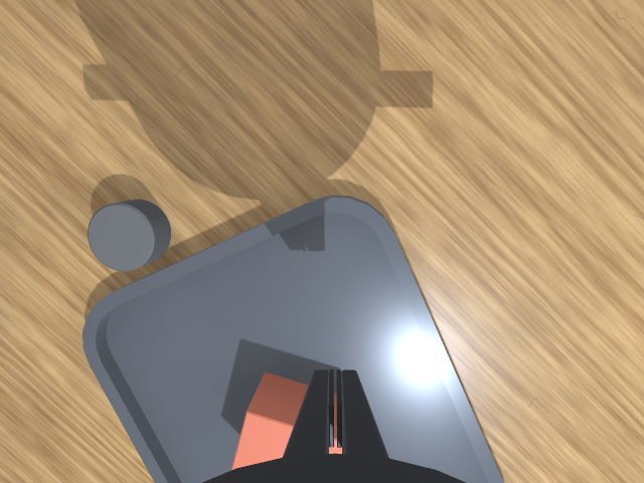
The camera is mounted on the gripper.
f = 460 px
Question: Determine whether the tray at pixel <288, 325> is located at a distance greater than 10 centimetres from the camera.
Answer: Yes.

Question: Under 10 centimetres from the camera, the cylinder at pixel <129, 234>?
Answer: No.

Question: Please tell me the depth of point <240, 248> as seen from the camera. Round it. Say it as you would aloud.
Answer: Twenty-three centimetres.

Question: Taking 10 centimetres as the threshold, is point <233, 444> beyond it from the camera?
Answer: Yes.

